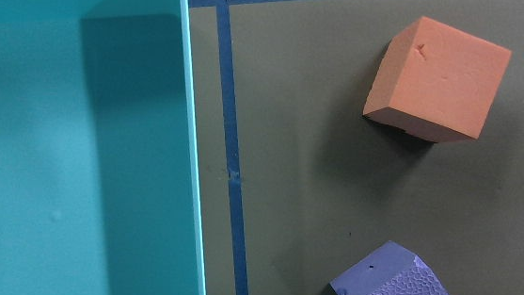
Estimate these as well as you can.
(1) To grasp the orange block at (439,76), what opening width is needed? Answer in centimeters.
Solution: 7.8
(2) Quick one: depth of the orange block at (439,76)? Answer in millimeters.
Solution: 280
